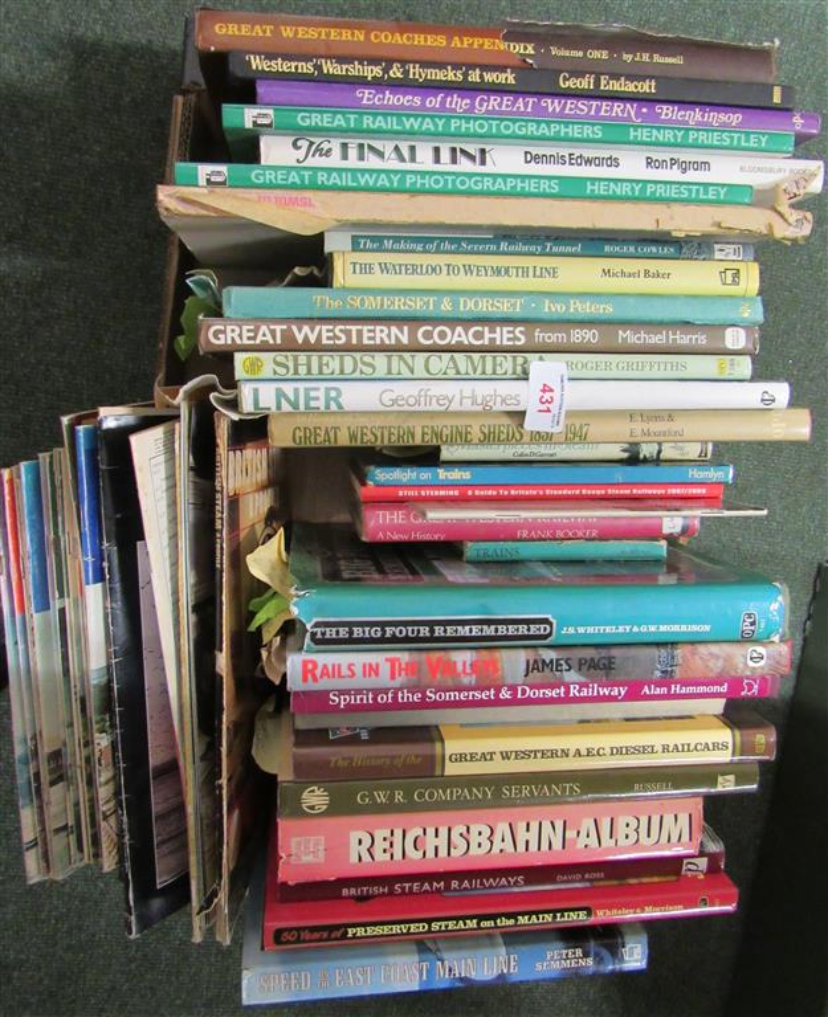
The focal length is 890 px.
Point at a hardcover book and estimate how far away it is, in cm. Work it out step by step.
Location: (512, 600)
Edge pixels: (285, 588), (782, 612)
Span in pixels = √((782 − 285)² + (612 − 588)²) = 498 px
Real span ≈ 26.2 cm
Distance = focal length × real span ÷ span in pixels = 890 × 26.2 ÷ 498 = 46.8 cm
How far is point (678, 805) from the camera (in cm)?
50.8
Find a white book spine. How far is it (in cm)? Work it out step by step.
Location: (538, 162)
Edge pixels: (260, 146), (820, 174)
Span in pixels = √((820 − 260)² + (174 − 146)²) = 561 px
Real span ≈ 29.3 cm
Distance = focal length × real span ÷ span in pixels = 890 × 29.3 ÷ 561 = 46.5 cm
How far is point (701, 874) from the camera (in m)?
0.531
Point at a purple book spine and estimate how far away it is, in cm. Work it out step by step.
Location: (530, 107)
Edge pixels: (256, 92), (816, 123)
Span in pixels = √((816 − 256)² + (123 − 92)²) = 561 px
Real span ≈ 29.1 cm
Distance = focal length × real span ÷ span in pixels = 890 × 29.1 ÷ 561 = 46.2 cm
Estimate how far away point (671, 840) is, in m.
0.510
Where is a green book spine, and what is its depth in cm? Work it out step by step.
Location: (456, 183)
Edge pixels: (174, 175), (750, 195)
Span in pixels = √((750 − 174)² + (195 − 175)²) = 576 px
Real span ≈ 29.5 cm
Distance = focal length × real span ÷ span in pixels = 890 × 29.5 ÷ 576 = 45.6 cm
